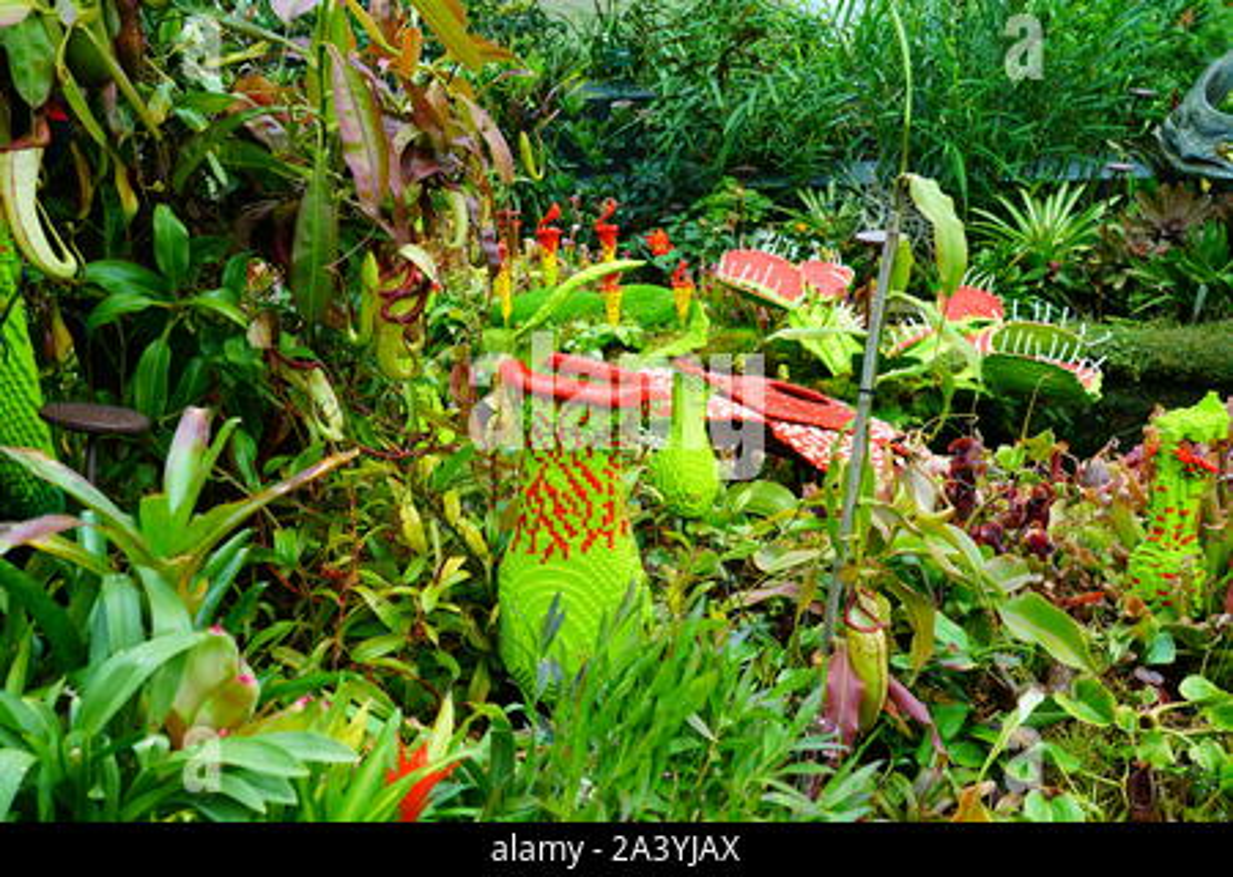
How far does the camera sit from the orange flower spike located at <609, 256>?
4.12 metres
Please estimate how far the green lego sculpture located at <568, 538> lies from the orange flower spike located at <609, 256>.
1.67 metres
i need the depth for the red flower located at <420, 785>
2.13 metres
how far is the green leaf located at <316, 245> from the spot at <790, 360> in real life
2.05 metres
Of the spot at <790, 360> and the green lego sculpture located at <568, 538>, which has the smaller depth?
the green lego sculpture located at <568, 538>
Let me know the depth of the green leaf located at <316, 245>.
2.38 metres
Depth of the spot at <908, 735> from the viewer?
2.55 metres
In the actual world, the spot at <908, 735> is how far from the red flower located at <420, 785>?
0.76 metres
